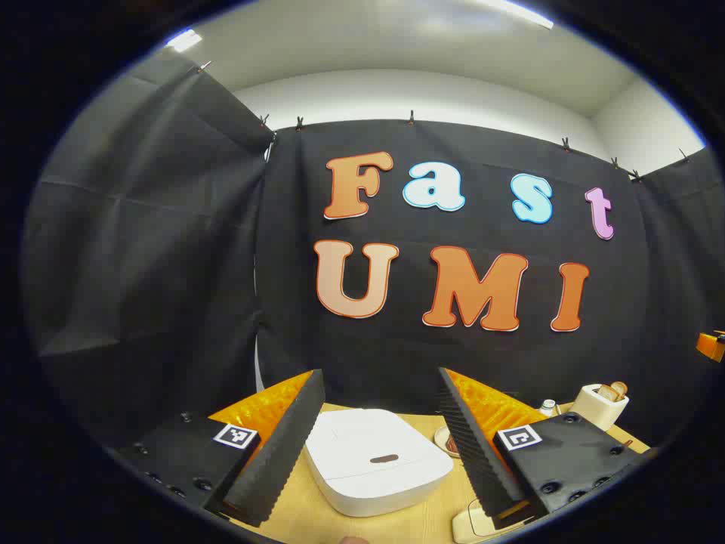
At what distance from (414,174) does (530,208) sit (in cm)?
48.4

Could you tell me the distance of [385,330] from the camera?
84.8 cm

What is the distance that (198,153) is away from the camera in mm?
609

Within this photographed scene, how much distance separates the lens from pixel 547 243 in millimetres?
716

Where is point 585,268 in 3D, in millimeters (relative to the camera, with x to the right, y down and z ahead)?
(898, -20, 663)

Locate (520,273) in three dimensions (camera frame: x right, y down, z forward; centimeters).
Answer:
(56.8, 0.3, 73.4)

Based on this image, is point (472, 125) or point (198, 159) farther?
point (472, 125)

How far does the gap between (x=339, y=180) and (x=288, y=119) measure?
0.588m

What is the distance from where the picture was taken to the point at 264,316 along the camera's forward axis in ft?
3.207

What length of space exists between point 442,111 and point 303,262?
1.054 metres

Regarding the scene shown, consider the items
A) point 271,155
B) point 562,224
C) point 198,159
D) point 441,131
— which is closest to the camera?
point 198,159

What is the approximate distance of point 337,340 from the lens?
89.6 centimetres

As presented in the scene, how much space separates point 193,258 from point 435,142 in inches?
41.42

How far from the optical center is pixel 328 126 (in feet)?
3.136

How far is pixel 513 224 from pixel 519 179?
23.6cm

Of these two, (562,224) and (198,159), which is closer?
(198,159)

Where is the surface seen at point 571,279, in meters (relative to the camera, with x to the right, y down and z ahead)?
(0.812, 0.029, 0.681)

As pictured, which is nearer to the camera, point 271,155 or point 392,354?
point 392,354

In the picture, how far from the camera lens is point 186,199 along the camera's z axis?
60.8 centimetres

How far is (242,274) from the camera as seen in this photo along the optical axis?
3.021ft

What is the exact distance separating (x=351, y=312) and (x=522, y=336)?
662mm

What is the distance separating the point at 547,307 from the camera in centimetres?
70.2

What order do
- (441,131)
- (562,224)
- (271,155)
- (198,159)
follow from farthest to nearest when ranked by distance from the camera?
1. (271,155)
2. (441,131)
3. (562,224)
4. (198,159)
